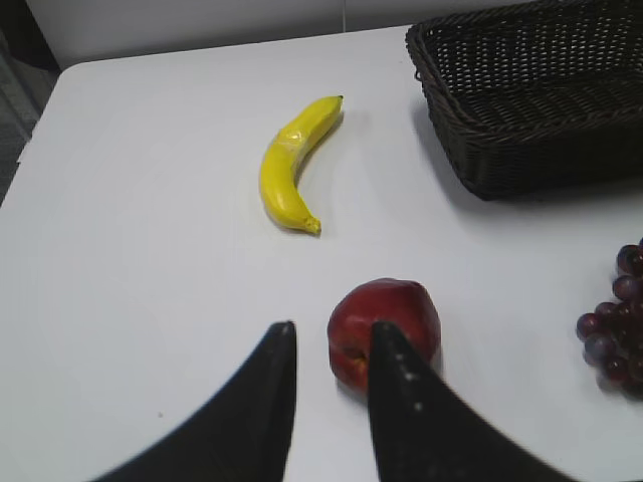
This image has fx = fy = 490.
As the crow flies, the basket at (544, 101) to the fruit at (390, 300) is 32.5 cm.
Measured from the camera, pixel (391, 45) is 61.7 cm away.
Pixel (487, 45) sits 49.6 cm from the camera.
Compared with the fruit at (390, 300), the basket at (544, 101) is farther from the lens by 20.4 cm.
